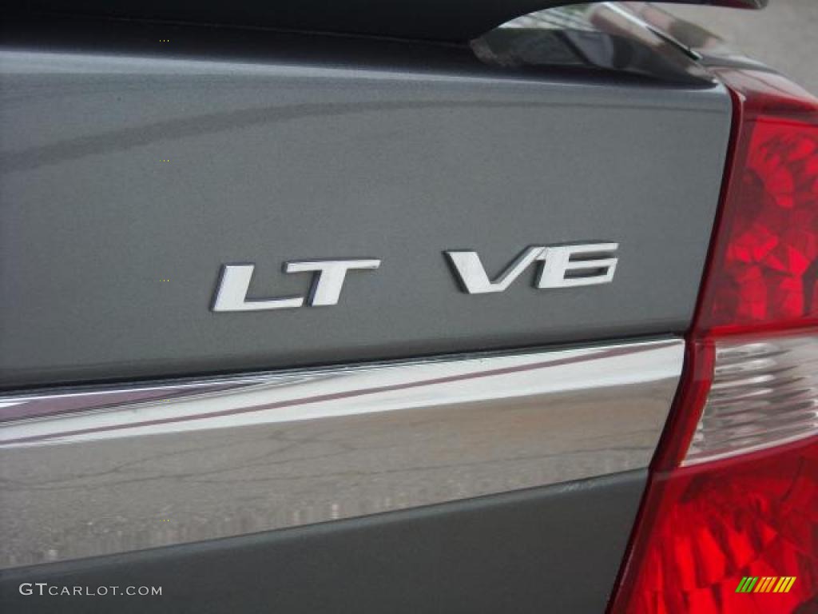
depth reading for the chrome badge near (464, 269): 65.4 centimetres
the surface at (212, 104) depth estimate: 60.7 centimetres
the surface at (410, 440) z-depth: 66.7 centimetres
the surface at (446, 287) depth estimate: 65.4 centimetres
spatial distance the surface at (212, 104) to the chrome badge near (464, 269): 12.7 centimetres
